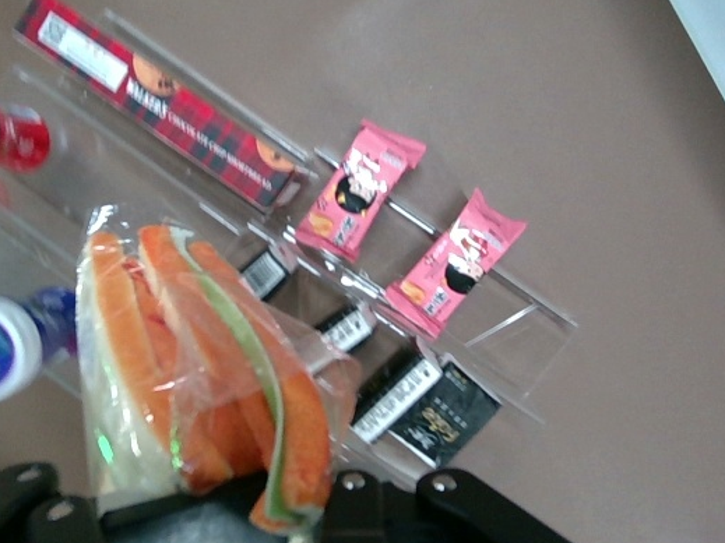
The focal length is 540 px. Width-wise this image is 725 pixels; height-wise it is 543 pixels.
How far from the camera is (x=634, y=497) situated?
538mm

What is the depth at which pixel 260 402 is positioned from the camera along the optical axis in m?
0.121

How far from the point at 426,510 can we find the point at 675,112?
52.5 centimetres

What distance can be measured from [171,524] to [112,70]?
1.253ft

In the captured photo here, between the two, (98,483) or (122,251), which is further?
(122,251)

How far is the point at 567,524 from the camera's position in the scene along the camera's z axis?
540 mm

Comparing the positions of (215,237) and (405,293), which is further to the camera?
(215,237)

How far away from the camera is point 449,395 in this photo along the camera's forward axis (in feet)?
1.324

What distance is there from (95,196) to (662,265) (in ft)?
1.770

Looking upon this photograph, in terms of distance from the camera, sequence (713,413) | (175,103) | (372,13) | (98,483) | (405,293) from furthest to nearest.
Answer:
(713,413), (372,13), (405,293), (175,103), (98,483)

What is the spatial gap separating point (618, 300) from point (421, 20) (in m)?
0.323

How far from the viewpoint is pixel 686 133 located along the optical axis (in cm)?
50.5

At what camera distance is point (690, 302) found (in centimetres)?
52.0

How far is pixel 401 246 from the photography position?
511 mm

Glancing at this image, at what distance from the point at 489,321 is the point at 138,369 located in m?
0.436

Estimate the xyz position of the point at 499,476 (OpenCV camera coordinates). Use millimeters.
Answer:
(133, 200, 536)

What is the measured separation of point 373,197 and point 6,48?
0.389m

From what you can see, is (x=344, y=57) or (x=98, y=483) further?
(x=344, y=57)

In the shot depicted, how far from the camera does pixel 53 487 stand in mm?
102

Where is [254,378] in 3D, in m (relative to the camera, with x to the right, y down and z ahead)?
(-0.025, 0.025, 0.123)

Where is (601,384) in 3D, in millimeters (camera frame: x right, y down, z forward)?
(228, 108, 527)

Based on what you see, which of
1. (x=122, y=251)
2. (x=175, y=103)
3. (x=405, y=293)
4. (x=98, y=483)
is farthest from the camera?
(x=405, y=293)

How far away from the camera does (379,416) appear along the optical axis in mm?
381
